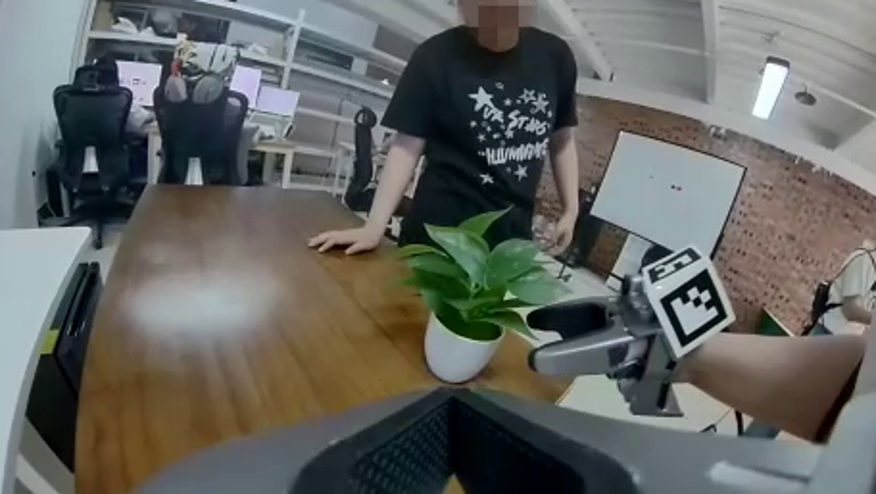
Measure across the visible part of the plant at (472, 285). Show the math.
Real size ≈ 14.4 cm
Opposite edges: (438, 316), (524, 240)
Size in pixels = √((524 - 438)² + (316 - 240)²) = 115 px
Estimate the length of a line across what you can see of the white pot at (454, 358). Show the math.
Real size ≈ 8.3 cm
Opposite edges: (425, 344), (490, 359)
Size in pixels = √((490 - 425)² + (359 - 344)²) = 67 px
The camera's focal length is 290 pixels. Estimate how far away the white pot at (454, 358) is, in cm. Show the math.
Distance = focal length · real size / size in pixels = 290 · 8.3 / 67 = 35.9 cm
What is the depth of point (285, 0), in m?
2.483
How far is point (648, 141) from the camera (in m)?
2.212
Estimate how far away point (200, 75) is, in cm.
96.0
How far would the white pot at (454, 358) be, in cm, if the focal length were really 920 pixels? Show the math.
Distance = focal length · real size / size in pixels = 920 · 8.3 / 67 = 114.0 cm
